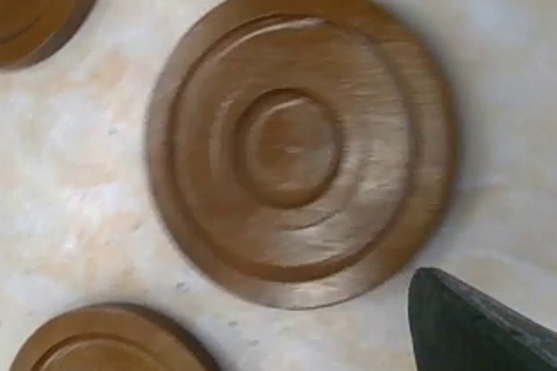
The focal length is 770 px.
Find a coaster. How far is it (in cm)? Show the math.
Position in the image: (302, 121)
Edge pixels: (183, 38), (416, 251)
Size in the image = sqrt((416 - 183)^2 + (251 - 38)^2) = 316 px
Physical size: about 10.8 cm
Depth = focal length * physical size / size in the image = 770 * 10.8 / 316 = 26.3 cm
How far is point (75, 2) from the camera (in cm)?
29.6
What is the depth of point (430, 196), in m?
0.236
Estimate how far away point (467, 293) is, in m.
0.124
